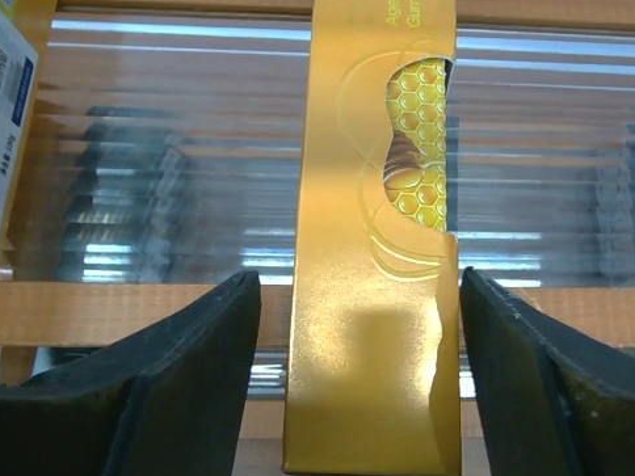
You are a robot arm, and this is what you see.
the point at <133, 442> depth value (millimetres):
74
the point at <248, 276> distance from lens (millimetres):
143
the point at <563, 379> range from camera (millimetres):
73
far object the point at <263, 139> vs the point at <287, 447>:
point at <263, 139>
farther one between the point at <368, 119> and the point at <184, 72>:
point at <184, 72>
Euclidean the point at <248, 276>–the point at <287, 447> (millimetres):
48
